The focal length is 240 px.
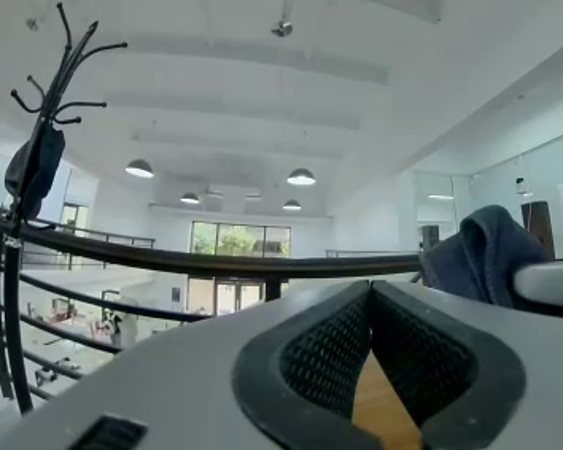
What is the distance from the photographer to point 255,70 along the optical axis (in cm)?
418.0

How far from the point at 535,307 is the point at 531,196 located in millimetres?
5450

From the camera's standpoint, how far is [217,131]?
19.800ft

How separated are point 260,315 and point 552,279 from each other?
6.43 inches

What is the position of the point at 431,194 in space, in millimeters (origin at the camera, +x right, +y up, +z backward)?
(3397, 593, -4765)

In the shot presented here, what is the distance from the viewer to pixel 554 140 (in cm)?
231.2

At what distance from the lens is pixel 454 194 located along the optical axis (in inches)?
187.09

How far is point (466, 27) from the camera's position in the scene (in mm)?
1884

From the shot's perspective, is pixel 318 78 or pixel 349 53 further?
pixel 318 78

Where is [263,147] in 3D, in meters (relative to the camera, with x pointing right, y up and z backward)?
(-0.562, 2.063, -6.496)

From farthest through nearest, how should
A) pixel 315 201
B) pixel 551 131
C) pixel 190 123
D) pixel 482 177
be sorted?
pixel 315 201 > pixel 190 123 > pixel 482 177 > pixel 551 131

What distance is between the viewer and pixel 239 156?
668.2 cm

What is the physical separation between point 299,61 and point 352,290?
189.30 inches

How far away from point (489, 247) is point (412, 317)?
97 mm

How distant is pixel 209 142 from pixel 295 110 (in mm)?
2439

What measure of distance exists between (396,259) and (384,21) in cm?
368.0

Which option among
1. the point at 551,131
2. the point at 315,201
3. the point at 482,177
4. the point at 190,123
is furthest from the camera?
the point at 315,201

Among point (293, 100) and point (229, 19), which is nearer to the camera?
point (229, 19)

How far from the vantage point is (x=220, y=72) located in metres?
4.281

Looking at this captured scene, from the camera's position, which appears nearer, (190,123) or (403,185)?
(403,185)

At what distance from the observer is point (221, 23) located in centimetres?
319.7

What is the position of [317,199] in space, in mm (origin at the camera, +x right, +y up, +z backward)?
(1056, 755, -7325)

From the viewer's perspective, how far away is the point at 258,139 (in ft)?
20.559
